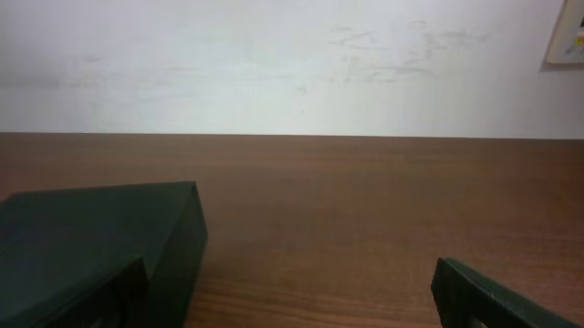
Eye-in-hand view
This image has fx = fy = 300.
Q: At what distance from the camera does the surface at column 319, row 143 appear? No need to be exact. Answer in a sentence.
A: The surface at column 319, row 143 sits about 59 cm away.
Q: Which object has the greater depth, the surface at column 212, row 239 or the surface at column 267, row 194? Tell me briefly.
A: The surface at column 267, row 194, by depth.
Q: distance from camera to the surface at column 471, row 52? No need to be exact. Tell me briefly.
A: Looks like 51 cm.
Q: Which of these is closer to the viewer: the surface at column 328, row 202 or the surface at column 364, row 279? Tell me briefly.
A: Closer: the surface at column 364, row 279
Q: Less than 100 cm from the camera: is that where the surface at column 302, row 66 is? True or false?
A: True.
